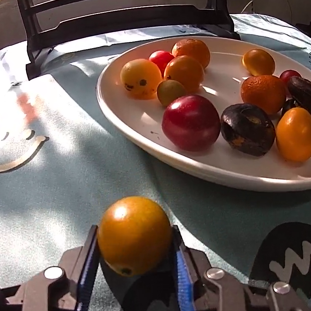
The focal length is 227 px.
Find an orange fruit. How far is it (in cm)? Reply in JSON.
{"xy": [133, 234], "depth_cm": 9.5}
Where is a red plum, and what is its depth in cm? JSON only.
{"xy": [190, 123], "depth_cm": 13.9}
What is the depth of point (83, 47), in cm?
36.8
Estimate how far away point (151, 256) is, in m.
0.097
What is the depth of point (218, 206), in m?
0.137
